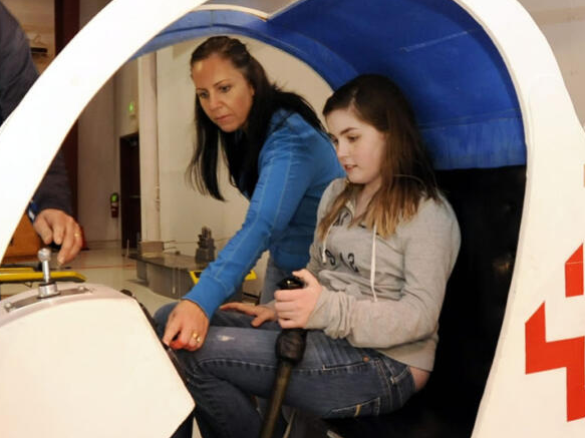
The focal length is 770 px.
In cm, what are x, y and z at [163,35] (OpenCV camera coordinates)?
(-28, -40, 166)

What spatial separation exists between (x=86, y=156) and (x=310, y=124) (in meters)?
12.6

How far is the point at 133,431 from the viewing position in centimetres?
122

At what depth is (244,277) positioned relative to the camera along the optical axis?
173cm

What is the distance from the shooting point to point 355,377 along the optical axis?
1.60m

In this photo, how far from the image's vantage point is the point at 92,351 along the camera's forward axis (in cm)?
119

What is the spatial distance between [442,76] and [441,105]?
0.11 metres

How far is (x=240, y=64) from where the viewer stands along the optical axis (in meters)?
2.00

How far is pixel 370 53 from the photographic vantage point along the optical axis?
191cm

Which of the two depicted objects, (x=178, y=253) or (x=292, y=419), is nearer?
(x=292, y=419)

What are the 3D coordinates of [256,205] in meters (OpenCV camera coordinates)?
(-0.09, -0.03, 1.88)

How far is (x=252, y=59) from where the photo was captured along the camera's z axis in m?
2.03

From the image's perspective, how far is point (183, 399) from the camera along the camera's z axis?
4.11ft

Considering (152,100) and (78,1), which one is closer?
(152,100)

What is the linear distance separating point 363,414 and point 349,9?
2.95 ft

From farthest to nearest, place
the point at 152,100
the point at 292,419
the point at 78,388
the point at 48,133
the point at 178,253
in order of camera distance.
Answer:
the point at 152,100, the point at 178,253, the point at 292,419, the point at 78,388, the point at 48,133

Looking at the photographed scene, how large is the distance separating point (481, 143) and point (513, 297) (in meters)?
0.51

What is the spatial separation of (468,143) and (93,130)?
42.5 ft

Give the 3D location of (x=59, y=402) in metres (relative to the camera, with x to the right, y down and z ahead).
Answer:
(-0.34, 0.27, 1.17)

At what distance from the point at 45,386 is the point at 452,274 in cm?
104

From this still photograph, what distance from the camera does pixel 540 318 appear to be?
55.8 inches

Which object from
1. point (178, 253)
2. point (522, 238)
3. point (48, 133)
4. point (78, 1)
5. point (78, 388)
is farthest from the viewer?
point (78, 1)

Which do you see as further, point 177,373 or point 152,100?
point 152,100
